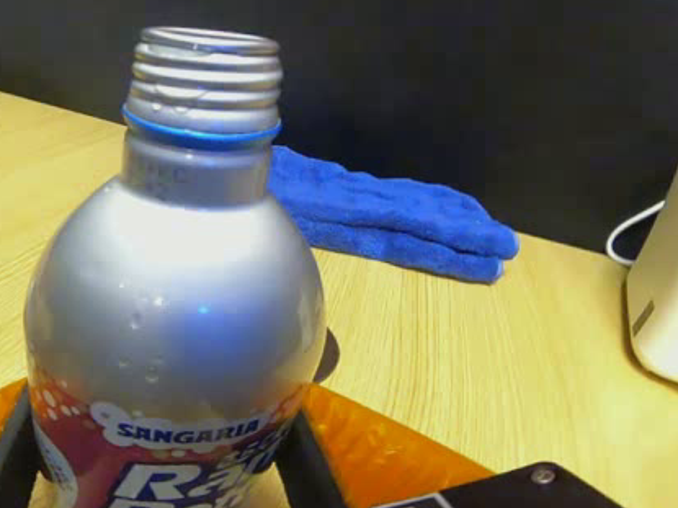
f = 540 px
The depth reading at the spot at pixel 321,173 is 41.0cm.
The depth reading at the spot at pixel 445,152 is 41.6cm.
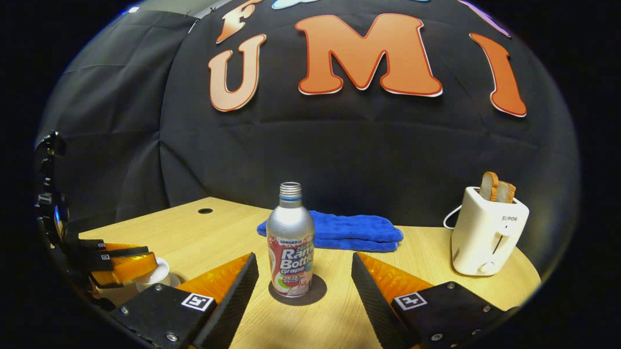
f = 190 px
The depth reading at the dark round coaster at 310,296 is 18.7cm.
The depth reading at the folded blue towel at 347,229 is 32.0cm.
